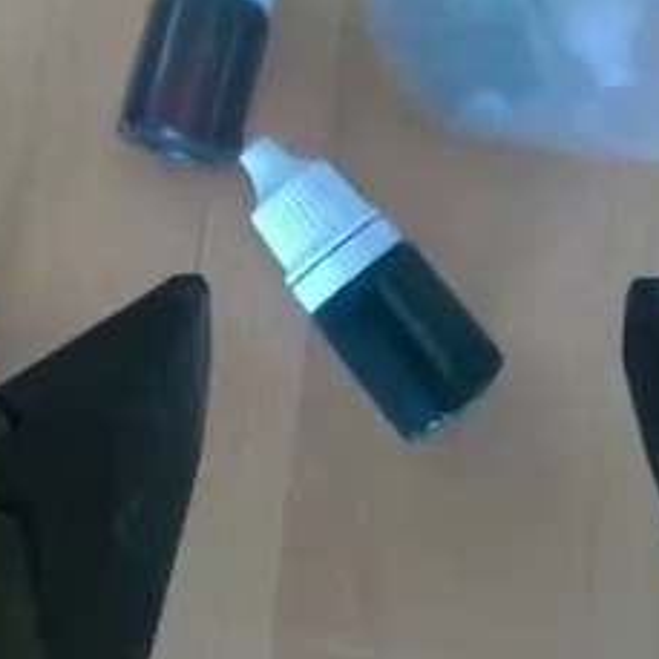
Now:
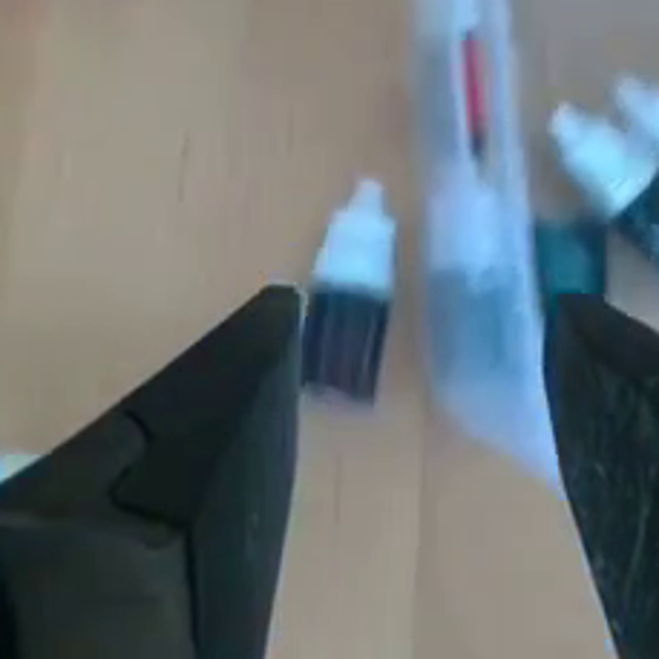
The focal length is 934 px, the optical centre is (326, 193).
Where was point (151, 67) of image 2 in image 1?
out of view
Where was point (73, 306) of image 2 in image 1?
out of view
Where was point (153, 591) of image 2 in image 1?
on the gripper
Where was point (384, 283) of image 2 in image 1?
out of view
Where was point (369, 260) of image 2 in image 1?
out of view
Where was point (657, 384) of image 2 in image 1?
on the gripper
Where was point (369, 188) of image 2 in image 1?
out of view
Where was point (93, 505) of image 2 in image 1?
on the gripper
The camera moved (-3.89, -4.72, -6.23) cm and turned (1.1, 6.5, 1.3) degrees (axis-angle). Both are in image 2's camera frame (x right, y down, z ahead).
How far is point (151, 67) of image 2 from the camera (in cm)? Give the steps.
Same point in image 1: out of view, so can't triangulate
Depth ≈ 21.6 cm
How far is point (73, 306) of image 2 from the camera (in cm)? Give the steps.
Same point in image 1: out of view, so can't triangulate
Depth ≈ 20.2 cm
